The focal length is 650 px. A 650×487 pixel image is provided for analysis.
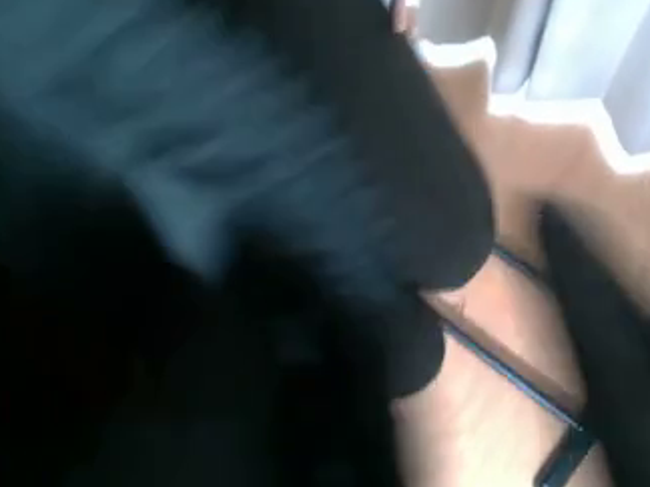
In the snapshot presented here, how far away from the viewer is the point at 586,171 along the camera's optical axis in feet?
3.921

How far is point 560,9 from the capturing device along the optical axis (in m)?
0.948

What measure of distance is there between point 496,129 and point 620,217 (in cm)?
28.3

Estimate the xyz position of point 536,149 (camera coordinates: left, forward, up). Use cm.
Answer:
(-40.2, 122.1, 17.9)

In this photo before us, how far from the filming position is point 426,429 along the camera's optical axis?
3.588 ft

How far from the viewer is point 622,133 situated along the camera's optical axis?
115.4cm

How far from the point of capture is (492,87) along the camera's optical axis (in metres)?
1.244

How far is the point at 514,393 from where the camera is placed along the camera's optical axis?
1.097 meters

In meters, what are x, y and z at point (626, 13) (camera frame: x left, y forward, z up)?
(-0.444, 0.933, 0.339)

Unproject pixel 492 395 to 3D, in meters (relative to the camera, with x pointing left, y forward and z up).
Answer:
(-0.286, 1.102, -0.260)

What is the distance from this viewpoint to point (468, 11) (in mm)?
1170

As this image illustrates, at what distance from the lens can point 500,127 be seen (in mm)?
1246

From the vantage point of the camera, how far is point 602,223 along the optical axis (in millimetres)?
1154
